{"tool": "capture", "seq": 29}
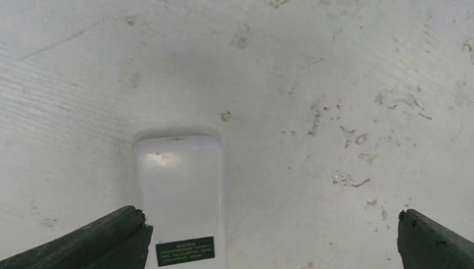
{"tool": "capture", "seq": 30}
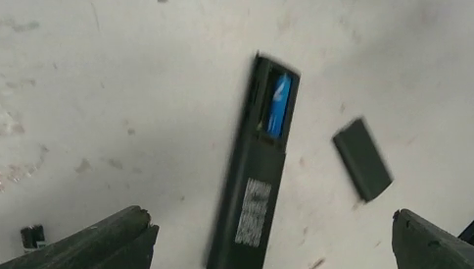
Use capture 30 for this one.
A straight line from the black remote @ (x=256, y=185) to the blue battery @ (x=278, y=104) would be 5.9 cm long.
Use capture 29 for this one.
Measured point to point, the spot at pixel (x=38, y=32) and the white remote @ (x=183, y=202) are 12.3 cm apart.
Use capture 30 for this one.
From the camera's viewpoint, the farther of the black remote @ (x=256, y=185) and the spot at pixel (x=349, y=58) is the spot at pixel (x=349, y=58).
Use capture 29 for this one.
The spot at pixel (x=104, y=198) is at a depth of 27.4 cm.
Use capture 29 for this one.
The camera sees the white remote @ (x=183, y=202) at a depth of 26.8 cm.
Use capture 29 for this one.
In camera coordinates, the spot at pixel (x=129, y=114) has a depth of 26.2 cm.
